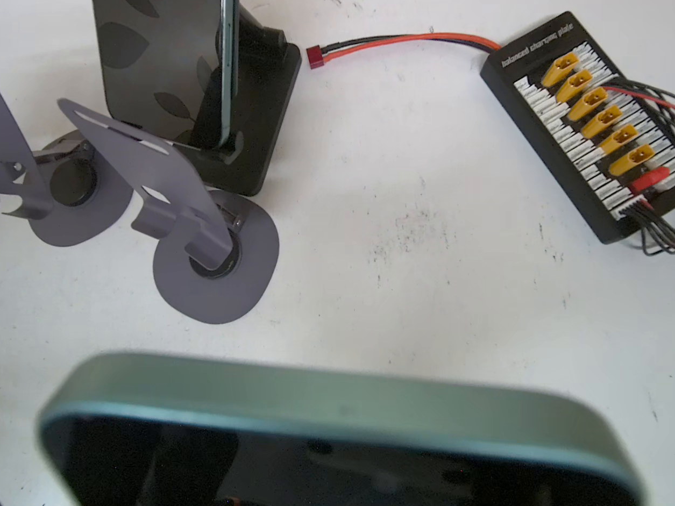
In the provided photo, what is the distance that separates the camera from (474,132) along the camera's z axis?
261 millimetres

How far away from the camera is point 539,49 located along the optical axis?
0.836ft

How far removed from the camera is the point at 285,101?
264mm

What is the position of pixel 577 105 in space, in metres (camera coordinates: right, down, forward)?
(0.155, -0.090, 0.240)

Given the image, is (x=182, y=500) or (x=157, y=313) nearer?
(x=182, y=500)

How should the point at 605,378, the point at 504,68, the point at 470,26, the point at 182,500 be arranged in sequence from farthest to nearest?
the point at 470,26 > the point at 504,68 > the point at 605,378 > the point at 182,500

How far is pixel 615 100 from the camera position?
24.6 centimetres

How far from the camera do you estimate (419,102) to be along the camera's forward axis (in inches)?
10.53

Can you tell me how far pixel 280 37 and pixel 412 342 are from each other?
0.720 feet

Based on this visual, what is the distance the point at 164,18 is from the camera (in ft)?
0.54

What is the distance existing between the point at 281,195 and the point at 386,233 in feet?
0.26

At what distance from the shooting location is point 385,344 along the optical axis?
235mm

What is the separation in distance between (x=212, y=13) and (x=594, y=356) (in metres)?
0.28

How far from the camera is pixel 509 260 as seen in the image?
0.799ft

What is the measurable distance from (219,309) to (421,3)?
0.887 feet

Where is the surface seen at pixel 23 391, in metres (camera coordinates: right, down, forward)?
(-0.210, 0.086, 0.235)

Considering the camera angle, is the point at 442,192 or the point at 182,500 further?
the point at 442,192

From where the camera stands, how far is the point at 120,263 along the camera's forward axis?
0.821 ft

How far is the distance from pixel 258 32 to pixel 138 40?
104mm

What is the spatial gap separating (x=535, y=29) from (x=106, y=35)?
274 mm

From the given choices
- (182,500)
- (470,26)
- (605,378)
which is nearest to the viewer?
(182,500)

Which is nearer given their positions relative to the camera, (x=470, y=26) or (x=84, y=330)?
(x=84, y=330)

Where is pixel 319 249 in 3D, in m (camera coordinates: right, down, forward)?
(-0.013, -0.003, 0.248)
